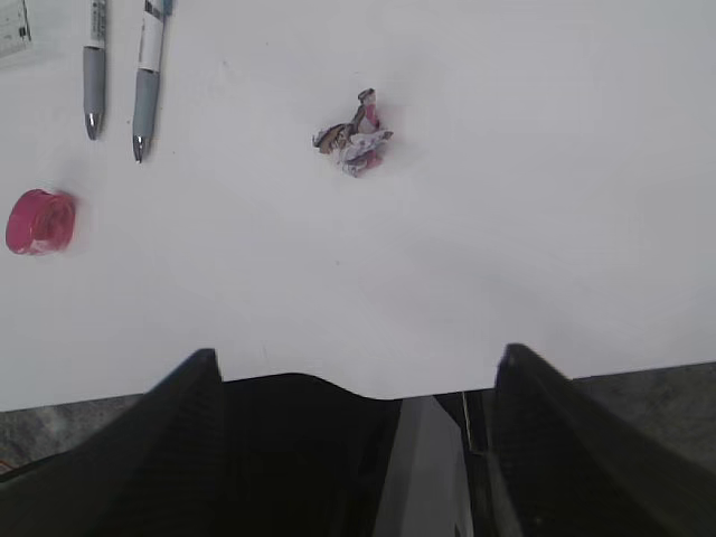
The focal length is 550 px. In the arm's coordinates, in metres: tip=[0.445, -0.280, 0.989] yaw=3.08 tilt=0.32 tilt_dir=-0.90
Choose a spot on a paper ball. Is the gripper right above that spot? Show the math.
Paper ball: at (355, 134)
Going straight down, the gripper lands at: (425, 225)
Gap right in the image ≈ -0.033 m
Gap up in the image ≈ 0.051 m
Image right, in the arm's axes = (cos(yaw), sin(yaw)) = (cos(3.08), sin(3.08)) = (-0.998, 0.062)
Image up, in the arm's axes = (-sin(yaw), cos(yaw)) = (-0.062, -0.998)
Move = gap right × image right + gap up × image up = -0.033 × (-0.998, 0.062) + 0.051 × (-0.062, -0.998) = (0.030, -0.053) m
New position = tip + move = (0.445, -0.280) + (0.030, -0.053) = (0.475, -0.333) m
Distance to move = √(0.030² + (-0.053)²) = 0.061 m
Lined up (within 0.02 m)? 0.061 ≥ 0.02, so no
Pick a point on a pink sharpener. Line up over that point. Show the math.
Pink sharpener: at (39, 219)
Going straight down, the gripper lands at: (425, 225)
Gap right in the image ≈ -0.230 m
Gap up in the image ≈ 0.001 m
Image right, in the arm's axes = (cos(yaw), sin(yaw)) = (cos(3.08), sin(3.08)) = (-0.998, 0.062)
Image up, in the arm's axes = (-sin(yaw), cos(yaw)) = (-0.062, -0.998)
Move = gap right × image right + gap up × image up = -0.230 × (-0.998, 0.062) + 0.001 × (-0.062, -0.998) = (0.229, -0.015) m
New position = tip + move = (0.445, -0.280) + (0.229, -0.015) = (0.674, -0.295) m
Distance to move = √(0.229² + (-0.015)²) = 0.229 m
Already lined up (within 0.02 m)? 0.229 ≥ 0.02, so no
